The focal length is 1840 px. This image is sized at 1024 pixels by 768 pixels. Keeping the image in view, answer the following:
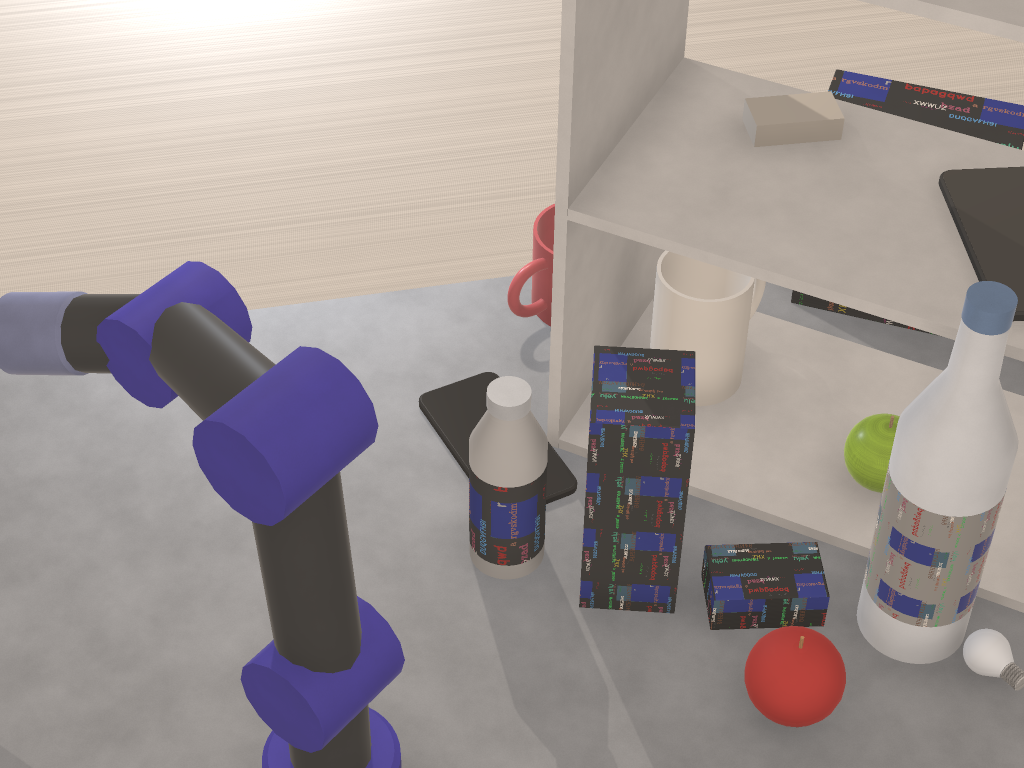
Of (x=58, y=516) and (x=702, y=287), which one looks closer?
(x=58, y=516)

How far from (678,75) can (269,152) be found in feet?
1.868

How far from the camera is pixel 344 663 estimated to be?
3.538 feet

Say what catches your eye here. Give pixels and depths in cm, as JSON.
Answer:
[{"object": "block", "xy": [793, 119], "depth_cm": 130.7}]

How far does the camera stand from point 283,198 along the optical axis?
1858 millimetres

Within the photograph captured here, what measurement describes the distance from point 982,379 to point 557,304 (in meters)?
0.330

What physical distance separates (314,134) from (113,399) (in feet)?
1.507

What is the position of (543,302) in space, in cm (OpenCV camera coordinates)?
(2.6, -6.7, 150.8)

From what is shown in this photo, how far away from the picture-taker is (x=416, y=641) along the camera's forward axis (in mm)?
1280

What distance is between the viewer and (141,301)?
1.160 m

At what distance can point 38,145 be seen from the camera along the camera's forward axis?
1.754 meters

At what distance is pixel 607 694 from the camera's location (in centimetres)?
124.9

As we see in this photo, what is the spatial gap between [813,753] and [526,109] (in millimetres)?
839

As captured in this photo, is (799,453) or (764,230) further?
(799,453)

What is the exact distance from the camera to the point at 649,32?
1301 mm

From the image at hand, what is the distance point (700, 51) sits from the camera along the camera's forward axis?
1.844 m

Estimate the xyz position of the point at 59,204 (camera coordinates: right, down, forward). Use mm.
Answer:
(-444, -176, 1805)
